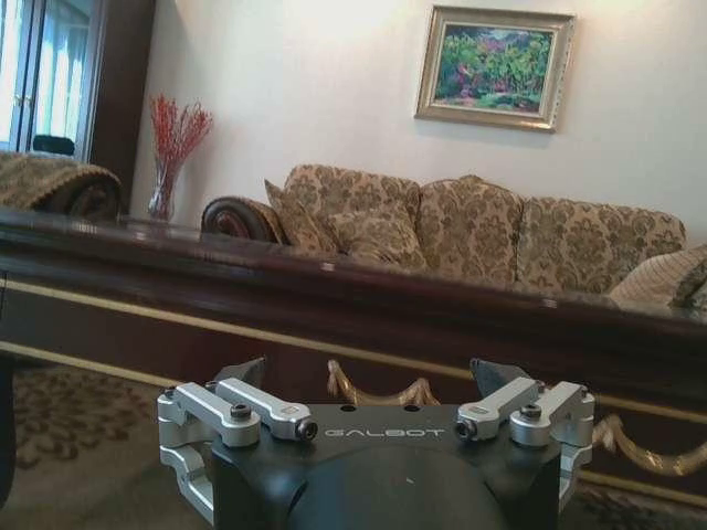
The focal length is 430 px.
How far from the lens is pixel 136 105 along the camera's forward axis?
264.7 centimetres

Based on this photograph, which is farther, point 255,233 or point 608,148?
point 608,148

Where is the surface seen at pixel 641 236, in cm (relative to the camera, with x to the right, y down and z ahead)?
(134.6, -14.6, 195.8)

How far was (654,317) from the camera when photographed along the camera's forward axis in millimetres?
429

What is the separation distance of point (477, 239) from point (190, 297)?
1.777 metres

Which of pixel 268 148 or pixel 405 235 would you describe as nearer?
pixel 405 235

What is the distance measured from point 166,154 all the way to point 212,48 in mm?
739

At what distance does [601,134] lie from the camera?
7.453 ft

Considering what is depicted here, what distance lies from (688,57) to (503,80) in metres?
0.914

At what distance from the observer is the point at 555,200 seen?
2.089m

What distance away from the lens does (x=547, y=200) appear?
2.096m

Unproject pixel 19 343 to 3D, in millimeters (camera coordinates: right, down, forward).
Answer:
(-457, 105, 594)

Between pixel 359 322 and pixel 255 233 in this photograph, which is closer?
pixel 359 322

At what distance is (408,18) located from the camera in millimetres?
2438

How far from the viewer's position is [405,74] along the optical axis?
2.444m

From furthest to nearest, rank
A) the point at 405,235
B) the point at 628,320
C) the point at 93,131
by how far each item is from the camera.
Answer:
the point at 93,131 > the point at 405,235 > the point at 628,320

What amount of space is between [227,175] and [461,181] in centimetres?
138.9

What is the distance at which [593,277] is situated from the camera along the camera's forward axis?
1.957 m

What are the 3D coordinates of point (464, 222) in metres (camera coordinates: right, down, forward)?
(0.574, -0.228, 2.124)

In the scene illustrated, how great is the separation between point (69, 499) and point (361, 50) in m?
2.478

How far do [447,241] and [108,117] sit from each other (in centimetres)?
202.6

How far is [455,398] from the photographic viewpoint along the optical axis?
494 millimetres

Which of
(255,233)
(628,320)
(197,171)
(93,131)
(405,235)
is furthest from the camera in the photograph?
(197,171)
